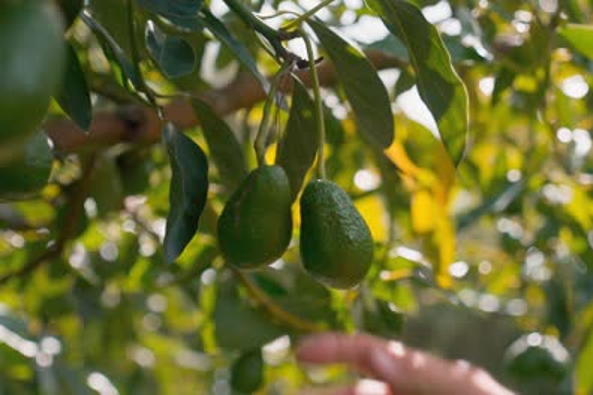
| range the avocado stem at <318, 105> to point <48, 74> (metres) | 0.5 |
| depth to the green avocado at <333, 237> (metres) | 1.5 |
| camera depth of the dark green leaf at <183, 190> (metres) | 1.5 |
| point <48, 74>/point <354, 232> closer to camera | point <48, 74> |
| the avocado stem at <318, 105> camera distance (metres) | 1.5 |
| point <20, 71> camera range (metres) | 1.0 |
| point <20, 71> ↔ the green avocado at <333, 237> distance (metres) | 0.5 |
